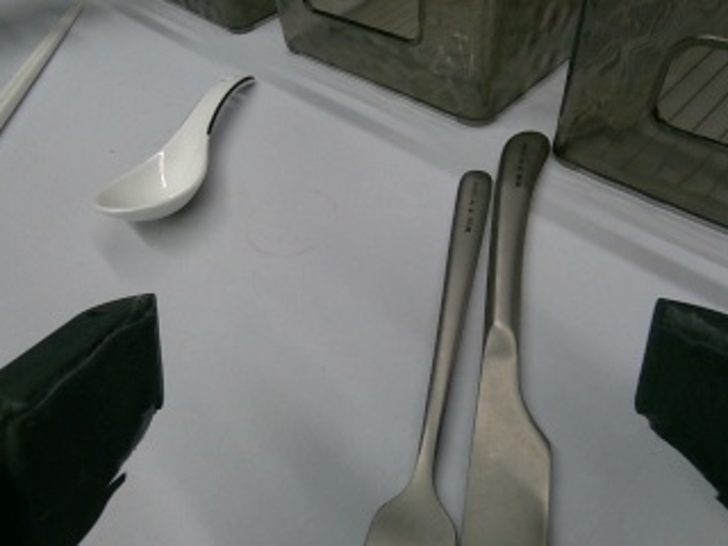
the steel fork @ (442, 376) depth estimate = 6.0 inches.
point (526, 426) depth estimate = 5.6 inches.
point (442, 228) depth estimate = 7.7 inches.
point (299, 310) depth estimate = 7.0 inches.
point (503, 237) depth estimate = 7.2 inches.
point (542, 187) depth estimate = 8.0 inches.
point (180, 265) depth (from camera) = 7.9 inches.
